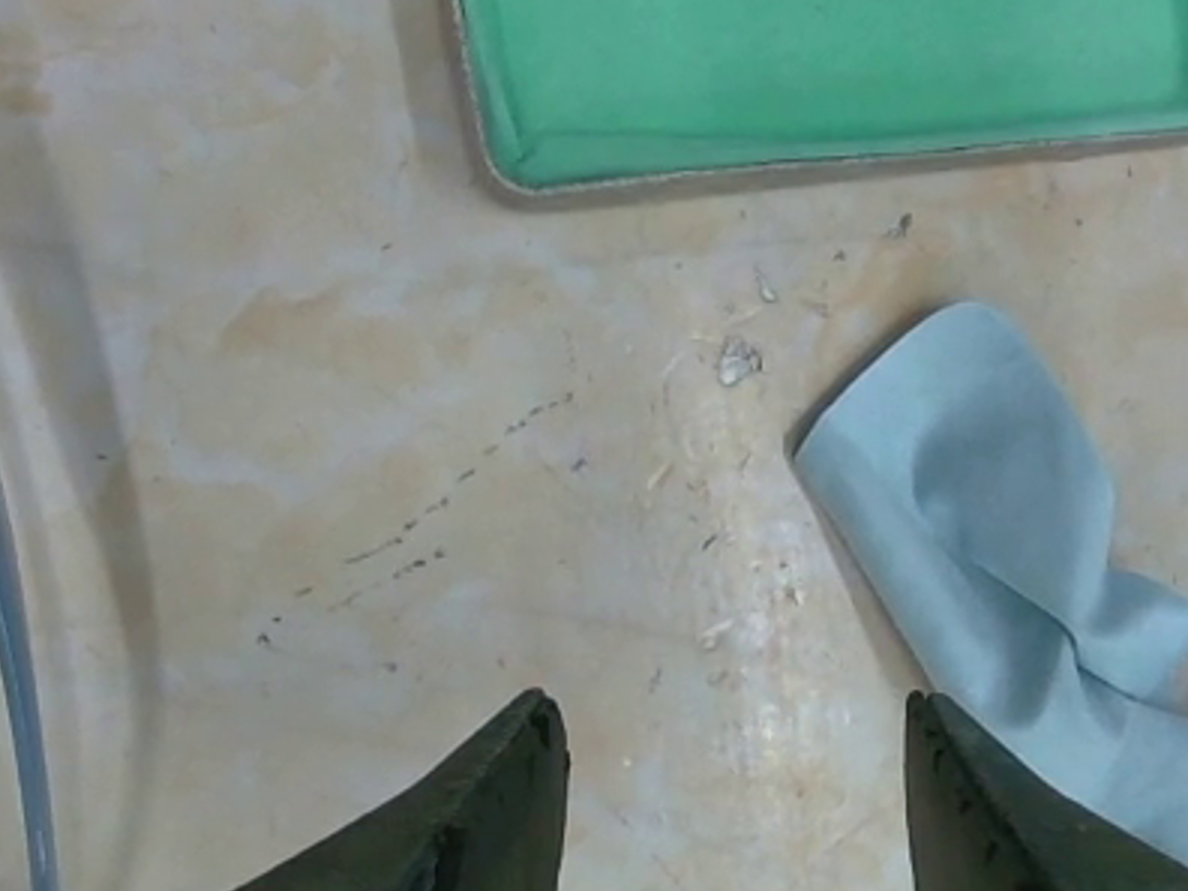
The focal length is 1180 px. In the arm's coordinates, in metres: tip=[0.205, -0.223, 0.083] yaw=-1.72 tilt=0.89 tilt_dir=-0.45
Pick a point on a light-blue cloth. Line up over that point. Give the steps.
Light-blue cloth: pixel (964, 484)
Spot straight below the gripper: (606, 665)
Error right in the image ≈ 0.073 m
Error up in the image ≈ 0.034 m
Image right, in the arm's axes = (cos(yaw), sin(yaw)) = (cos(-1.72), sin(-1.72)) = (-0.149, -0.989)
Image up, in the arm's axes = (-sin(yaw), cos(yaw)) = (0.989, -0.149)
Move = error right × image right + error up × image up = 0.073 × (-0.149, -0.989) + 0.034 × (0.989, -0.149) = (0.023, -0.077) m
Goal = tip + move = (0.205, -0.223) + (0.023, -0.077) = (0.228, -0.300) m
Distance to move = √(0.023² + (-0.077)²) = 0.080 m
Lined up to begin with (within 0.02 m)? 0.080 ≥ 0.02, so no
